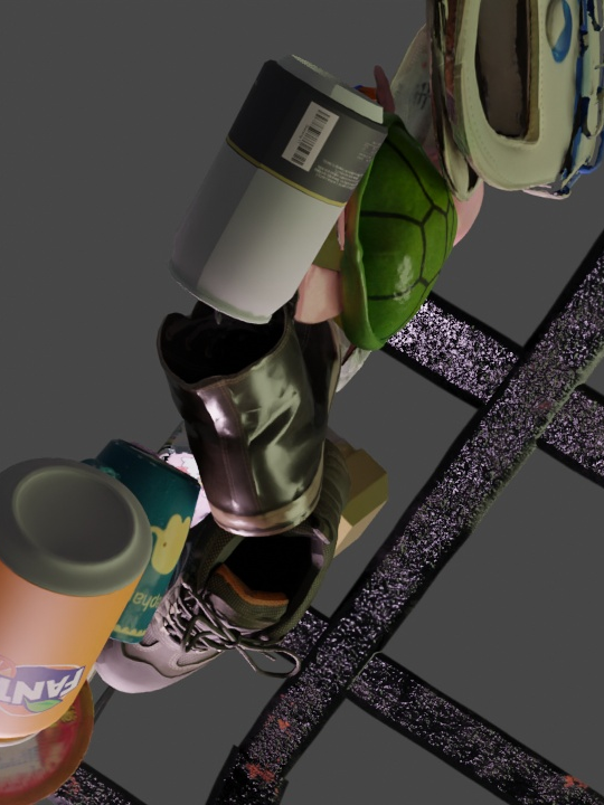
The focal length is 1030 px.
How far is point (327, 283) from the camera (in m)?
0.587
